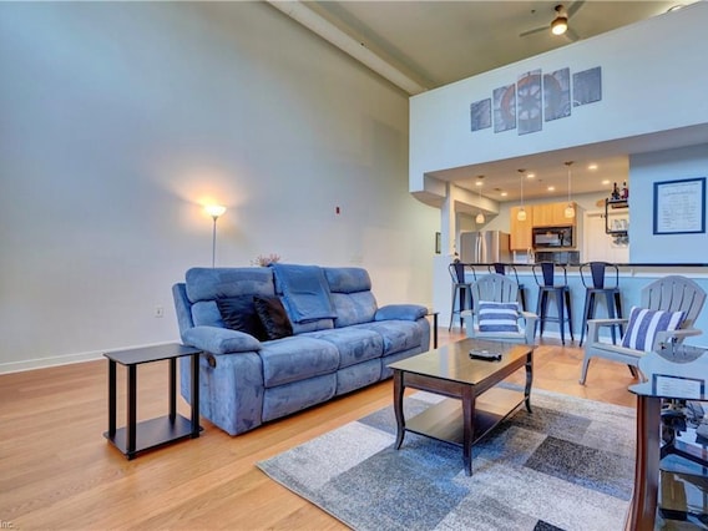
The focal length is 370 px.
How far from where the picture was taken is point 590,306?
14.7 ft

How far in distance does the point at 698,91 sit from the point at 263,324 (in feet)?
15.5

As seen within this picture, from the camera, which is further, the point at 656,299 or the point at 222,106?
the point at 222,106

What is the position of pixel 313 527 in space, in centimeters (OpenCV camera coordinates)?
(-15, 101, 145)

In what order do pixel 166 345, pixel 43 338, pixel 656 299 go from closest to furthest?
pixel 166 345 < pixel 656 299 < pixel 43 338

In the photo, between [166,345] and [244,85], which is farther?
[244,85]

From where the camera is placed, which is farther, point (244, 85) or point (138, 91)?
point (244, 85)

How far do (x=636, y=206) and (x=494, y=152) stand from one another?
6.34 ft

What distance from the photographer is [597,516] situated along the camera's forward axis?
1.44 metres

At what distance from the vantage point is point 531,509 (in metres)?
1.51

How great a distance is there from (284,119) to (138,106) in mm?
2005

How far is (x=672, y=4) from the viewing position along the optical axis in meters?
4.87

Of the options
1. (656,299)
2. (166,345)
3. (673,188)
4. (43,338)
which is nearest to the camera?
(166,345)

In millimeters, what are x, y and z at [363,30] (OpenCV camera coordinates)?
(158, -3684, 5854)

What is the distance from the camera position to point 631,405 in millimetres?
2572

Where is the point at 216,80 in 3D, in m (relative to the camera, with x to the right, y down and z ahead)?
(-1.74, -2.35, 4.82)

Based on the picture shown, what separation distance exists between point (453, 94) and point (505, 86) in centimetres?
79

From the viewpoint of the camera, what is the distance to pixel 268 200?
543cm

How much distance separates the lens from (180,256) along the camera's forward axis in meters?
4.57

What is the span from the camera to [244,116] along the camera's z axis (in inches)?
202

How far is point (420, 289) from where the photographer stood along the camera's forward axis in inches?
332

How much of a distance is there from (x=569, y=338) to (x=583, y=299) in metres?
0.56

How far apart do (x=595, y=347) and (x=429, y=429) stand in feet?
5.89
